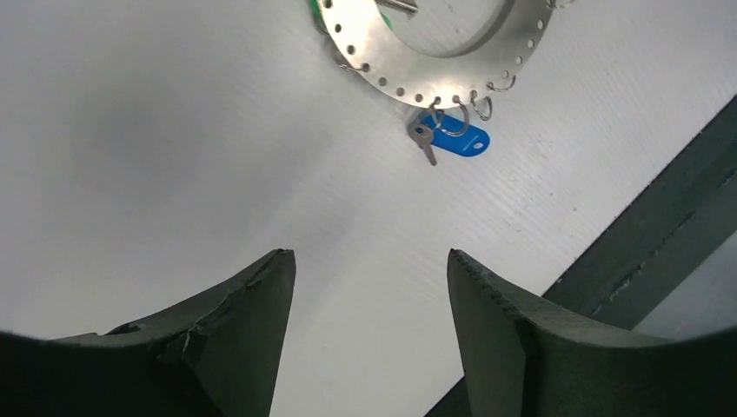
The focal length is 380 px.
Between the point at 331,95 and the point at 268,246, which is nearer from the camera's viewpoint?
the point at 331,95

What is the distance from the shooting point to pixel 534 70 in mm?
232

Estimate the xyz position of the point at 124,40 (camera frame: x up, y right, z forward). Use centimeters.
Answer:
(8.0, -11.6, 17.3)

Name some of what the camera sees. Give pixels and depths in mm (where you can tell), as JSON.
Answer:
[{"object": "keyring", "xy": [408, 73]}, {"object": "dark metal rail", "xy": [644, 252], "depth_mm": 330}]

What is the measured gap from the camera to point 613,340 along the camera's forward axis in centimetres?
6.1

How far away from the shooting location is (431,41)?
209 millimetres

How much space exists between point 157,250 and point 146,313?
46mm

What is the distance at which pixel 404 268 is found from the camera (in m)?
0.269

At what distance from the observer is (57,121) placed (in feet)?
0.589

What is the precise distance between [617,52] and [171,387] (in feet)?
0.963

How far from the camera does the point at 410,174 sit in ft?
0.786

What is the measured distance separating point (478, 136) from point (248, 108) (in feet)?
0.450

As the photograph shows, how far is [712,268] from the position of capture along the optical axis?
1.202 feet

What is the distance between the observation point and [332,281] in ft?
0.845

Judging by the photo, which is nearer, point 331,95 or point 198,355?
point 198,355

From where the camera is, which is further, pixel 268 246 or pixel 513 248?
pixel 513 248

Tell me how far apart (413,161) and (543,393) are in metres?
0.182

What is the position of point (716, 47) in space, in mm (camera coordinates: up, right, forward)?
(114, 238, 259)
